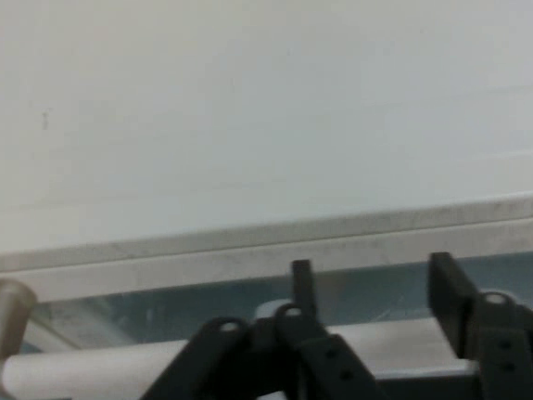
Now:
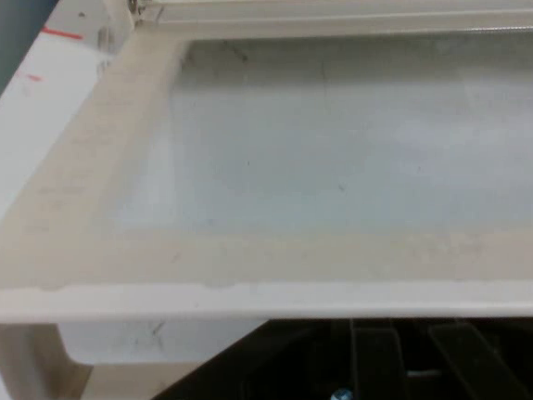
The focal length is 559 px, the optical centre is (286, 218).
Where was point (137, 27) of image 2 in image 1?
out of view
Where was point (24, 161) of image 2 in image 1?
out of view
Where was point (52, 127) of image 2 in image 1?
out of view
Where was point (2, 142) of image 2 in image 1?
out of view
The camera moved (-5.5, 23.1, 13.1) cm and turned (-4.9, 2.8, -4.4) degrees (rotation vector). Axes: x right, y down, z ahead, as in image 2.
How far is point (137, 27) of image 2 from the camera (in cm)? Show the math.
Same point in image 1: out of view, so can't triangulate
Depth by eye ≈ 34.9 cm
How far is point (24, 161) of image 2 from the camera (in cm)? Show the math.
Same point in image 1: out of view, so can't triangulate
Depth by eye ≈ 36.6 cm
